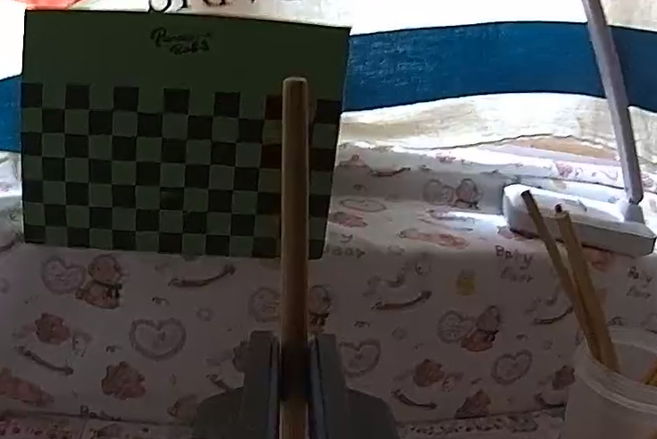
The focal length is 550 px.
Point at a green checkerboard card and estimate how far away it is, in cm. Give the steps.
Location: (152, 120)
Edges: (173, 253), (187, 16)
Apparent size = √((187 − 173)² + (253 − 16)²) = 237 px
True size ≈ 12.9 cm
Depth = focal length × true size / apparent size = 550 × 12.9 / 237 = 29.9 cm
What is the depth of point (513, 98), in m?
0.444
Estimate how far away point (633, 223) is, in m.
0.373
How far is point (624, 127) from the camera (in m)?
0.371
